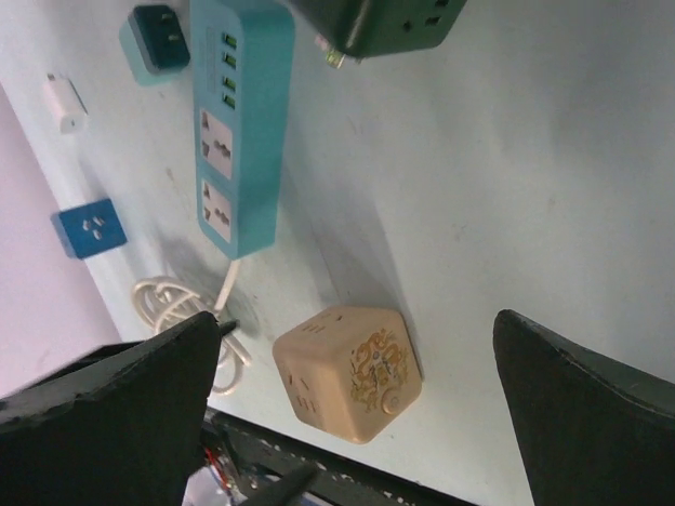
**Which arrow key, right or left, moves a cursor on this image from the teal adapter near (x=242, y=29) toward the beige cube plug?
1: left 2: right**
2

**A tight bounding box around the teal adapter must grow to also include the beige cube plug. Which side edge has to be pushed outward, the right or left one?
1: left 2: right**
2

